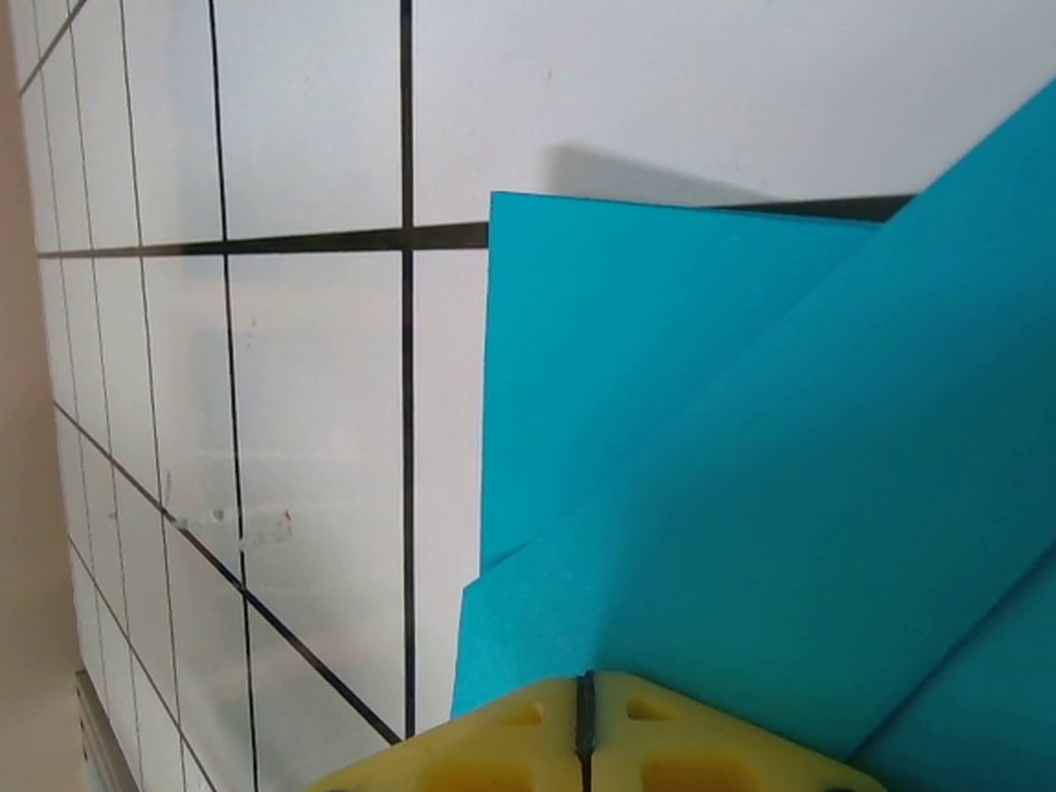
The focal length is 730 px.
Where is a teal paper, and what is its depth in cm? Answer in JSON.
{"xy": [820, 524], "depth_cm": 6.7}
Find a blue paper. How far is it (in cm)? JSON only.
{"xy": [1023, 758], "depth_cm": 5.8}
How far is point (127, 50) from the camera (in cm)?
25.1
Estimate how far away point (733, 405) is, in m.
0.072
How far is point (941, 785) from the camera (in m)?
0.063
